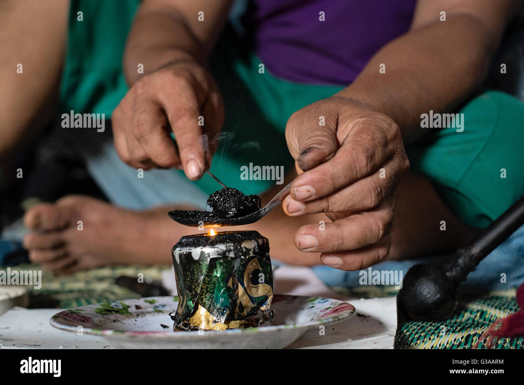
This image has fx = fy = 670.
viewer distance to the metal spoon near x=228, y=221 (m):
0.483
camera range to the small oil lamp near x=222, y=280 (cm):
46.7
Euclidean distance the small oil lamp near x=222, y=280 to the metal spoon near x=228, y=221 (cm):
4.4
